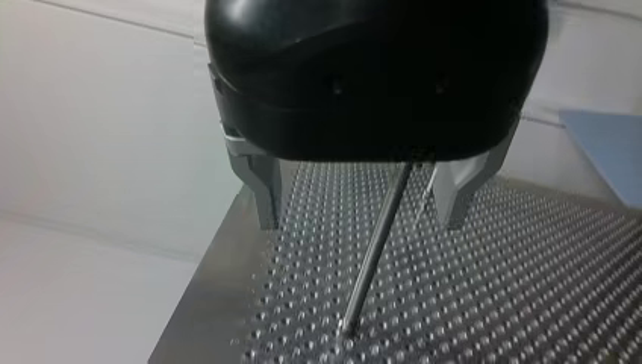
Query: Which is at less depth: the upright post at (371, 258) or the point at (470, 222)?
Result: the upright post at (371, 258)
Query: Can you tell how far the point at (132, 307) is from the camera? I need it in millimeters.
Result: approx. 1247 millimeters
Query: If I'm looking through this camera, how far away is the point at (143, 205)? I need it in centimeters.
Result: approx. 141 centimeters
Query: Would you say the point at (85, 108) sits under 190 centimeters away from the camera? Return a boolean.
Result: true
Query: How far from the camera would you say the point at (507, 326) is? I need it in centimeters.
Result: approx. 42 centimeters
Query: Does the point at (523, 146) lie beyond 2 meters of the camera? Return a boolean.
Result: false
